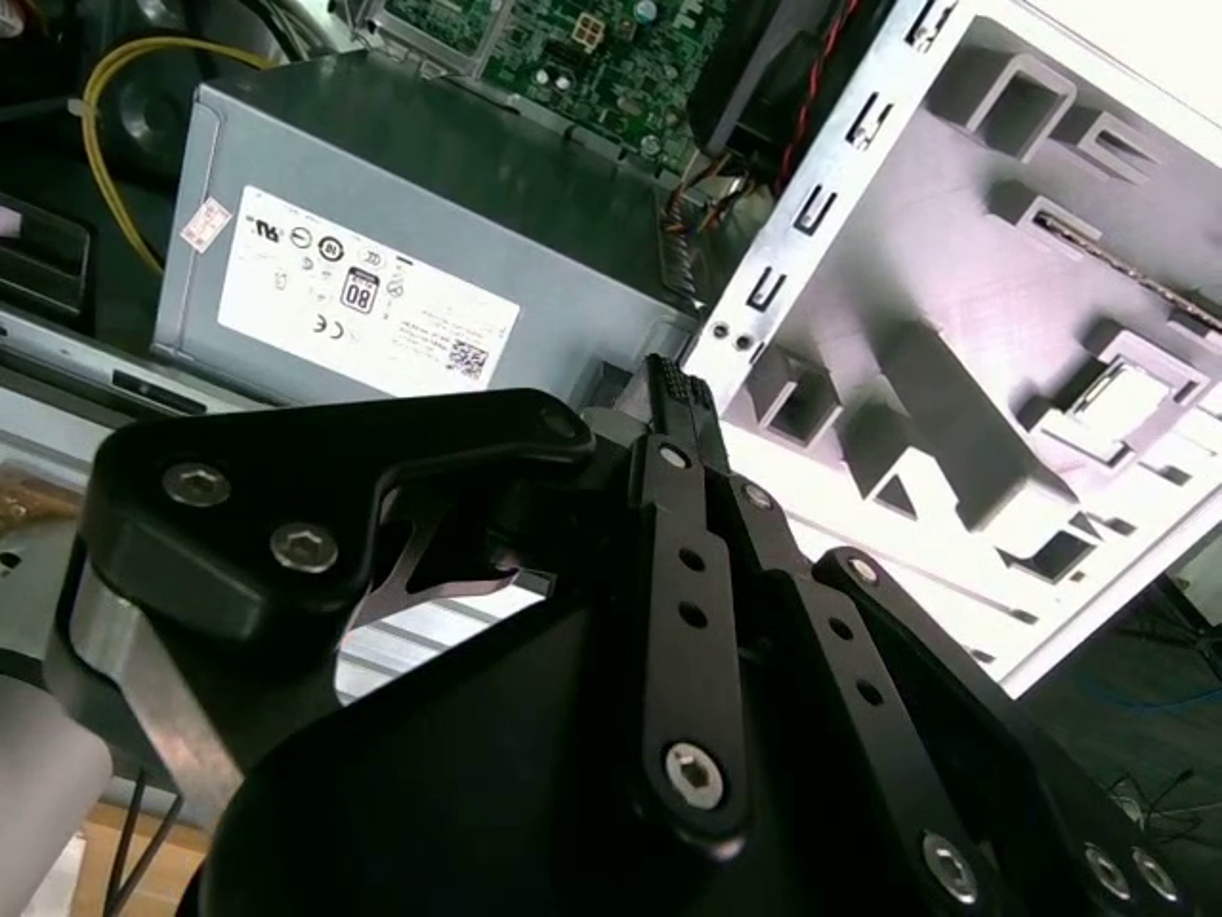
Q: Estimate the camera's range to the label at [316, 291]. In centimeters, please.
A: From the lens, the label at [316, 291] is about 20.9 cm away.
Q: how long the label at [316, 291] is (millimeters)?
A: At full length, the label at [316, 291] measures close to 78 mm.
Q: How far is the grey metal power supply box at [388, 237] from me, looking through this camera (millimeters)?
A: From the viewpoint of this photo, the grey metal power supply box at [388, 237] is 201 mm away.
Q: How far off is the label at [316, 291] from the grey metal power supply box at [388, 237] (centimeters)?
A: The label at [316, 291] lies at a distance from the grey metal power supply box at [388, 237] of about 2.7 cm.
